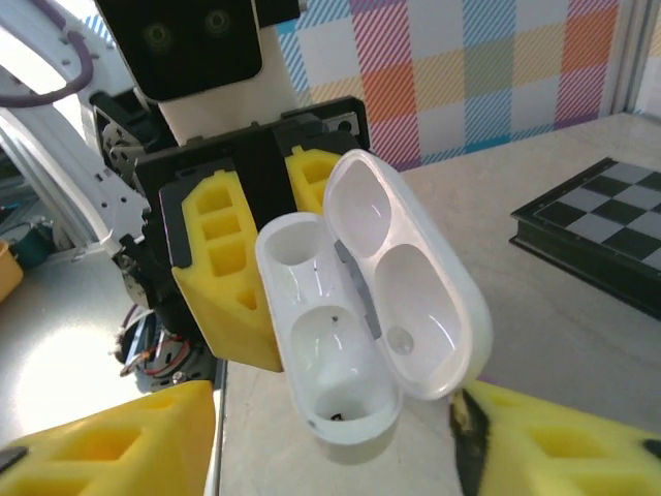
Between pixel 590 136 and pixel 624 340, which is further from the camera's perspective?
pixel 590 136

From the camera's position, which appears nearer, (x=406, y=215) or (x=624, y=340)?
(x=406, y=215)

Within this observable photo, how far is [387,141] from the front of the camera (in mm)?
740

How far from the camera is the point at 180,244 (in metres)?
0.12

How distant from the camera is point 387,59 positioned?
0.66 meters

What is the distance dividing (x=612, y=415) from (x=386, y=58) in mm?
574

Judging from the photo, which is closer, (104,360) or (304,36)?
(104,360)

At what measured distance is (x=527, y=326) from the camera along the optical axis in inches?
15.86

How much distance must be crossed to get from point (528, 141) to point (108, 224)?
660 millimetres

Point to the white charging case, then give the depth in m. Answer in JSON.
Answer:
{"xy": [336, 362], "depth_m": 0.085}

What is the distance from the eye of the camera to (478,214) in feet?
1.85

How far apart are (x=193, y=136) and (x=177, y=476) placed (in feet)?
0.40

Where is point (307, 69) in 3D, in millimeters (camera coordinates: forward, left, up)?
(652, 30, 290)

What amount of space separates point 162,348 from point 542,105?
75.3cm

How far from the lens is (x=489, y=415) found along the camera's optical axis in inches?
2.84

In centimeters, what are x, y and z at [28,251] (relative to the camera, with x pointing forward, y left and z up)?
(71.8, 53.1, -0.4)

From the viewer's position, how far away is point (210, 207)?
0.13 m

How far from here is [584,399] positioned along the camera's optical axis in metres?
0.33
